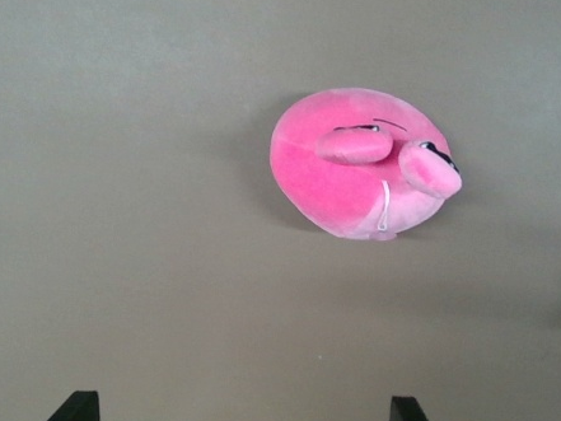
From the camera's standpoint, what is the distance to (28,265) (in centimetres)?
62.1

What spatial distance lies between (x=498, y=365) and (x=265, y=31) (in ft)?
1.623

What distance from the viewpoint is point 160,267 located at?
61.3 cm

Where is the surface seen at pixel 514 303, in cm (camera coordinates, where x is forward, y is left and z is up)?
(59.8, -28.7, -11.4)

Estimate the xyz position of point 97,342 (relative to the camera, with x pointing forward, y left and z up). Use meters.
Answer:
(0.636, 0.242, -0.174)

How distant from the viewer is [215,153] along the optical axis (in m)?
0.584

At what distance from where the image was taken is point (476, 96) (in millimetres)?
559

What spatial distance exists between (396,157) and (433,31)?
0.200m

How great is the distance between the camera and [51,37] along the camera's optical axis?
22.45 inches

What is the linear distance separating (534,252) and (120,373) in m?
0.547

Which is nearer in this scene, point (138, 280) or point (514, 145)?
point (514, 145)

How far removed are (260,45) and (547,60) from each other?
31.6 centimetres

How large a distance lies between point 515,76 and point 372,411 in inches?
17.40

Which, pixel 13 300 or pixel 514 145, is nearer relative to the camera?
pixel 514 145

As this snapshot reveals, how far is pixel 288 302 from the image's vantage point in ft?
2.011

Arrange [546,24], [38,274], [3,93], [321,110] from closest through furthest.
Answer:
[321,110]
[546,24]
[3,93]
[38,274]

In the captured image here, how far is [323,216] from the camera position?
491 mm

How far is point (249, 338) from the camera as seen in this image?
625 mm

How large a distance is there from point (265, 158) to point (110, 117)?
18.9cm

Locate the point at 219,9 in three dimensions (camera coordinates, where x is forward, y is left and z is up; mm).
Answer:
(556, 68, 221)

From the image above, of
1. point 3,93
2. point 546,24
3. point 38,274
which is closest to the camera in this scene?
point 546,24

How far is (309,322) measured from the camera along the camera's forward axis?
61.7cm

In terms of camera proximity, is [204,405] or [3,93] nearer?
[3,93]
